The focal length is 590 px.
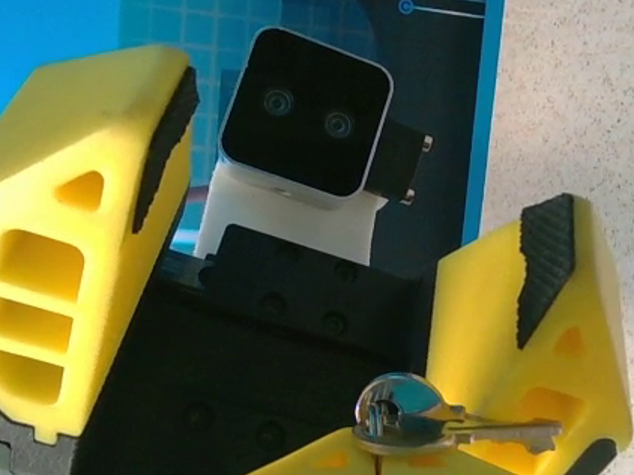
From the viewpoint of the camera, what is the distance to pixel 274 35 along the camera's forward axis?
172mm

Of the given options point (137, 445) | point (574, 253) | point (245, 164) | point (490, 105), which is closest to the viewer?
point (574, 253)

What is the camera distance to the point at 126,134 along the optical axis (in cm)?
7.0

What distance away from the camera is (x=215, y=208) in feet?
0.58

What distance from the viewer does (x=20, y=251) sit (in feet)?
0.27

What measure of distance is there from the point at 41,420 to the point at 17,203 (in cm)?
4.2

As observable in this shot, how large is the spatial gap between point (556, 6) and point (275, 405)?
1.586 feet

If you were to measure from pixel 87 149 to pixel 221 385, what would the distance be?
78 mm

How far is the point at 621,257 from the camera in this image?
1.242ft

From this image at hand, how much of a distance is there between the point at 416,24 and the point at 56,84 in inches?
26.05

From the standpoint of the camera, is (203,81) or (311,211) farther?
(203,81)

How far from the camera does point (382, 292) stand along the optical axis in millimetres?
155

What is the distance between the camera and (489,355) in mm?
93

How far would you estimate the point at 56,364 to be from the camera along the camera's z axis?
9.1 cm

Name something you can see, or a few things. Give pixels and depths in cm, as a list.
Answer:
- key (457, 432): 8.2 cm

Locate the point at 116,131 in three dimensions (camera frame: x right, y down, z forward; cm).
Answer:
(-2.3, -1.2, 6.9)

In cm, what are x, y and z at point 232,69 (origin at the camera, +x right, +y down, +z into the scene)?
(-9.4, -18.9, 67.5)

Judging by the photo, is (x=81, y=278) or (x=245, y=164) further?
(x=245, y=164)
